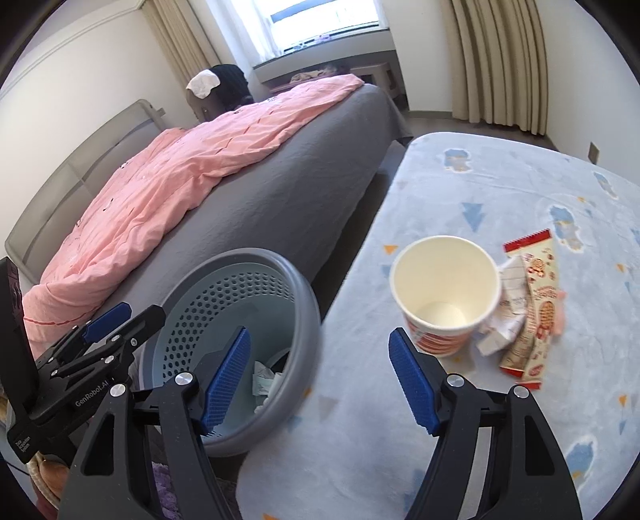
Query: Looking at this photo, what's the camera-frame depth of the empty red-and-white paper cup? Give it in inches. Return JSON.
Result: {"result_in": 6.7}
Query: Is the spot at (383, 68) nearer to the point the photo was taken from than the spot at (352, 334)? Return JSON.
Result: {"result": false}
